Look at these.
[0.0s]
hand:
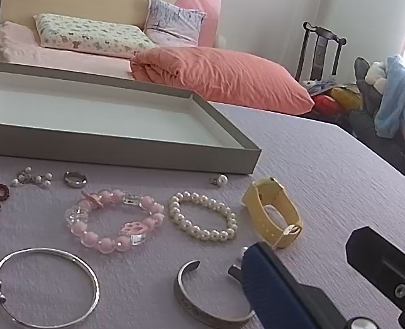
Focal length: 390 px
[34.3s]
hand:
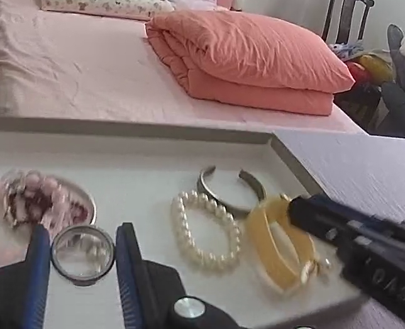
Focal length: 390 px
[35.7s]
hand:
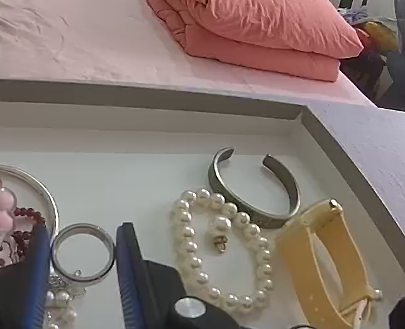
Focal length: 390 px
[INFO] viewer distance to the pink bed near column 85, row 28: 101 centimetres.
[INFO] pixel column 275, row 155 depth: 30 centimetres.
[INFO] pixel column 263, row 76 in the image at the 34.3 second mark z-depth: 125 centimetres.
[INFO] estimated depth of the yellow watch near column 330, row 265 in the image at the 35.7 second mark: 24 centimetres.
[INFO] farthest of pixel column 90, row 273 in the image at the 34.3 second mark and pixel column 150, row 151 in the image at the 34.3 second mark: Pixel column 150, row 151 in the image at the 34.3 second mark.
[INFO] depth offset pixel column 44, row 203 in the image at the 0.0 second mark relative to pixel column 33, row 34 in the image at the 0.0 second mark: -161 centimetres.
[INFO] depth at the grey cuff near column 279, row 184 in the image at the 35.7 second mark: 27 centimetres.
